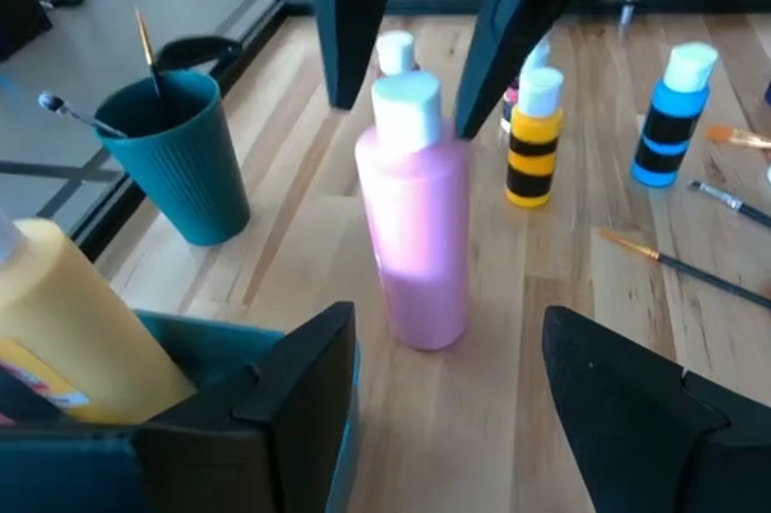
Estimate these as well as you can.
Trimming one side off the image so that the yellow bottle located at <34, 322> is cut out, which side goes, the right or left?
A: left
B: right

A: left

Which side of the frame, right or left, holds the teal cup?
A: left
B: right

A: left

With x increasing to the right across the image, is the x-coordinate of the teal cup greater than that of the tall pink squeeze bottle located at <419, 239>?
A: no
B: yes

A: no

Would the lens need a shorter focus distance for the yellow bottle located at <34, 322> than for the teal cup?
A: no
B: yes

B: yes

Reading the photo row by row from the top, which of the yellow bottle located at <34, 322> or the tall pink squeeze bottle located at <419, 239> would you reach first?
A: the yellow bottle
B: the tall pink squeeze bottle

B: the tall pink squeeze bottle

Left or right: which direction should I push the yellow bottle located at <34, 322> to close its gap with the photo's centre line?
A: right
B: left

A: right

